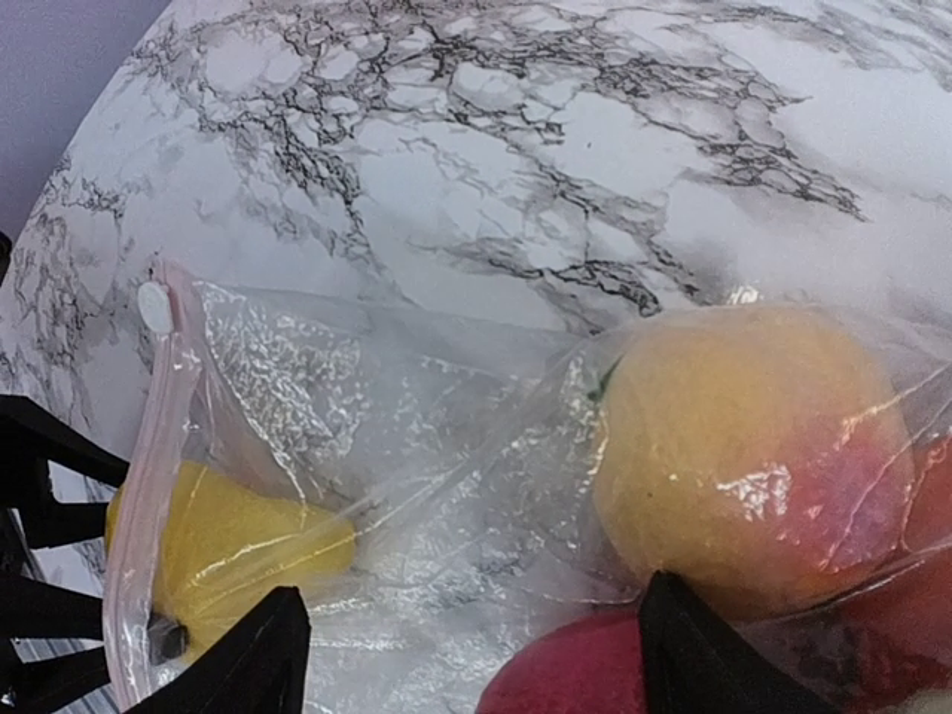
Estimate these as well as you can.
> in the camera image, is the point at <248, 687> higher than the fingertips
No.
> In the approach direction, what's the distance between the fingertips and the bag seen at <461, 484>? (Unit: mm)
72mm.
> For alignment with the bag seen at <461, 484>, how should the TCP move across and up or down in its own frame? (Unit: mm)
Left 3mm, then down 28mm.
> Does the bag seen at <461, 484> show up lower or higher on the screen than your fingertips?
Higher.
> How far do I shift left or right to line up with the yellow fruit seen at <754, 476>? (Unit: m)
Right 0.052m.
